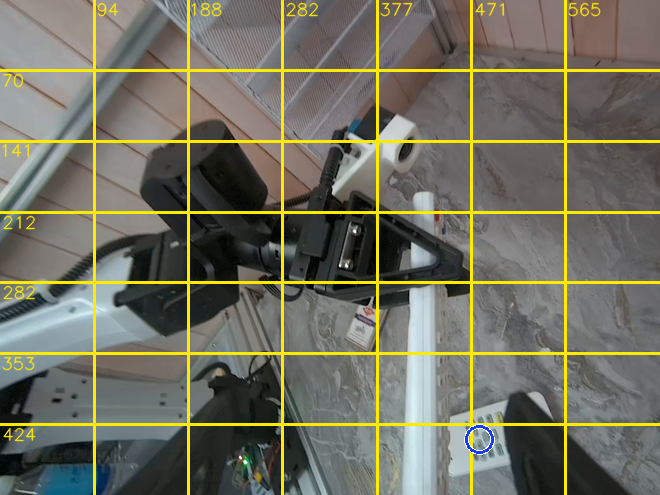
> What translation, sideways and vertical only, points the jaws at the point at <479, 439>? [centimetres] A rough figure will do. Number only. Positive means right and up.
[13, -27]
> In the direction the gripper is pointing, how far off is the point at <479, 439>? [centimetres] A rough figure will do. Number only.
16
